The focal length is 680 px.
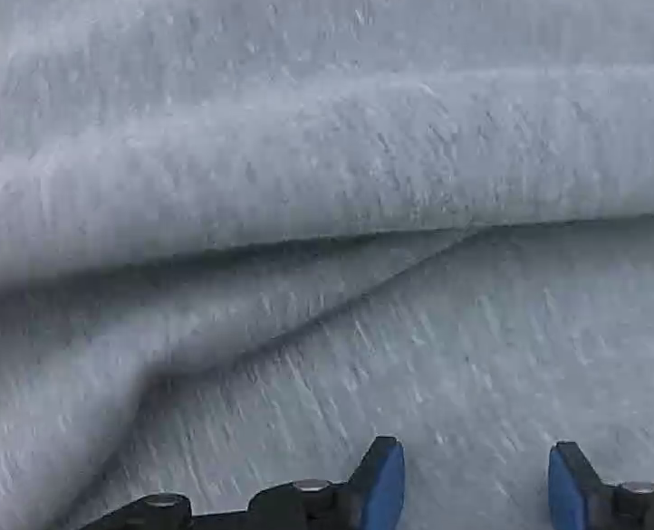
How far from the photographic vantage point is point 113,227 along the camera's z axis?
147 millimetres

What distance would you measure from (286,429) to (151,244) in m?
0.05

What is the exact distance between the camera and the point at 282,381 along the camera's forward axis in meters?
0.15

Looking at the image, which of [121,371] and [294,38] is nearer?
[121,371]

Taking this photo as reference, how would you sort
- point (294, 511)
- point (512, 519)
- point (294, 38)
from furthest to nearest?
1. point (294, 38)
2. point (512, 519)
3. point (294, 511)

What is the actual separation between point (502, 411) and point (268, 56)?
4.59 inches

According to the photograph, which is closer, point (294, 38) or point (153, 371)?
point (153, 371)

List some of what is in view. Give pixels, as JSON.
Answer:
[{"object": "grey fleece garment", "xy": [371, 123]}]

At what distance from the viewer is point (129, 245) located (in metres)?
0.15

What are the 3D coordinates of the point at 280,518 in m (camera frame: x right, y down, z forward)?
(-0.008, 0.037, 0.095)

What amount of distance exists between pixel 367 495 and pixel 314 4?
0.15m

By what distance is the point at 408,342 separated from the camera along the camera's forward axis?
0.521ft

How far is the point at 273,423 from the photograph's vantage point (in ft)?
0.50

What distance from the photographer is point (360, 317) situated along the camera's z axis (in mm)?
162

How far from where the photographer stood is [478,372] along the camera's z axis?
6.08 inches

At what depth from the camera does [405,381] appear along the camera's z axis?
0.15m

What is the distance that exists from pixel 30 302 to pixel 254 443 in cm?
6.4

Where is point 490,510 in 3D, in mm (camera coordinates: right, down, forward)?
(36, 56, 144)
